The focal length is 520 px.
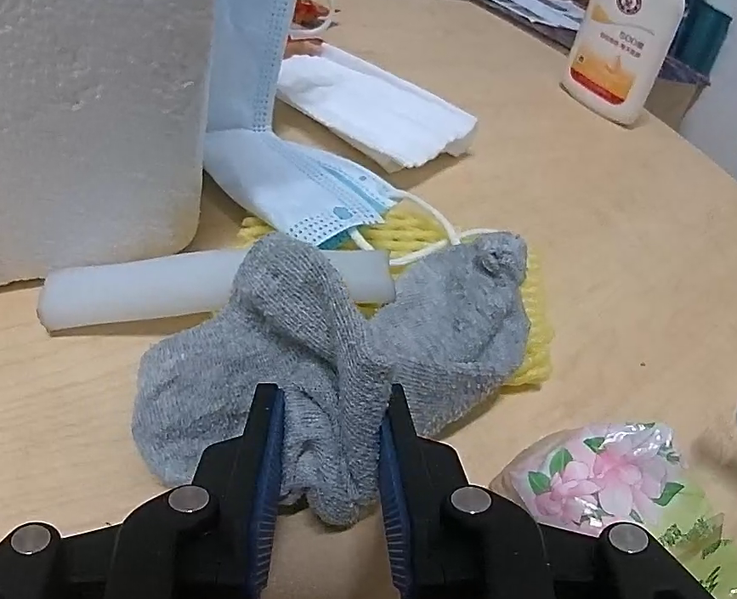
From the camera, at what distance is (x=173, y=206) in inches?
5.99

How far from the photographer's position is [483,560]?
0.224 ft

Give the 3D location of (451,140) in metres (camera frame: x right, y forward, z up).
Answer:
(0.041, 0.244, 0.076)

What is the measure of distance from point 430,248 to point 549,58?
0.422 m

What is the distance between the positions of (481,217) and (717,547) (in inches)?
6.71

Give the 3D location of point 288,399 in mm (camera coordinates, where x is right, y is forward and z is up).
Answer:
(-18, 120, -24)

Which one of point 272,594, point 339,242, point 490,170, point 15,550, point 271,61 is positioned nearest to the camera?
point 15,550

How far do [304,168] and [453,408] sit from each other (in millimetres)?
108

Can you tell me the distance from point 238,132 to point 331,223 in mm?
76

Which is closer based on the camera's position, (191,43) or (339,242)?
(191,43)

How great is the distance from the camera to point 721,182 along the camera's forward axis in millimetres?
383

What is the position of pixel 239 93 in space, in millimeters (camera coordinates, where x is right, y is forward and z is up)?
(-55, 207, 88)

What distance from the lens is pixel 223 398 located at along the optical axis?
4.67 inches

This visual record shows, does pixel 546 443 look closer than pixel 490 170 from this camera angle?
Yes

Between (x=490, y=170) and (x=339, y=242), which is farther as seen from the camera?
(x=490, y=170)

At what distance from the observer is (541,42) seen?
0.533 meters

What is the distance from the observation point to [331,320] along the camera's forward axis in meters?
0.120

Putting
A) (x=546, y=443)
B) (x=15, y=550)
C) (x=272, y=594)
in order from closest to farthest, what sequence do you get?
(x=15, y=550) → (x=272, y=594) → (x=546, y=443)

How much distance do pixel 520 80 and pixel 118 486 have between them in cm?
41.4

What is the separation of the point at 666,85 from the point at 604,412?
2.431ft

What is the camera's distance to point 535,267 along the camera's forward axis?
215 mm

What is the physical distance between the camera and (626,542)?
0.225ft

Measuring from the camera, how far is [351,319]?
0.120 meters
